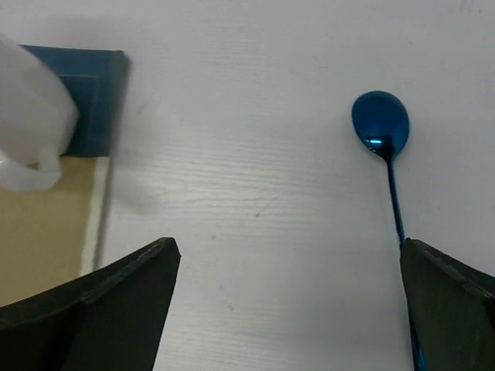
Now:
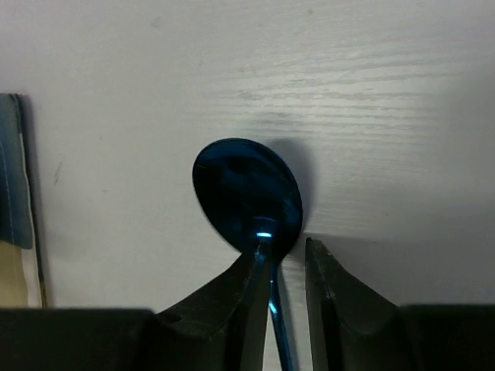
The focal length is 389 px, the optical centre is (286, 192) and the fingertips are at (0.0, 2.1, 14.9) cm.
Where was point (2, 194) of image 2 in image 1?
[85, 119]
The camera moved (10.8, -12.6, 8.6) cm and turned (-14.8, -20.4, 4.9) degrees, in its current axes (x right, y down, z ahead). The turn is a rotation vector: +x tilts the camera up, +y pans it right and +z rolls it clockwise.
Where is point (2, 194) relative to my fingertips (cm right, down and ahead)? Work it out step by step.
In image 1: (85, 119)
Lens distortion: small
Corrected for the turn = (85, 119) rotated by (14.8, 20.4, -4.9) degrees = (221, 33)
Shift in x = 221 - 2 = 219 px
Pixels from centre = 221 - 286 = -65 px
Depth = (focal length * move right - pixels from centre * move ahead) / shift = (389 * 10.8 - (-65) * 8.6) / 219 = (4201.2 - (-559)) / 219 = 4760.2 / 219 = 21.7 cm
Right of the camera: about -16.1 cm
Down from the camera: about 0.1 cm
From the fingertips = (right, down, depth) - fingertips = (-16.1, 0.1, 21.7) - (0.0, 2.1, 14.9) = (-16.1, -2.0, 6.8) cm
Is that point where the fingertips would close? no
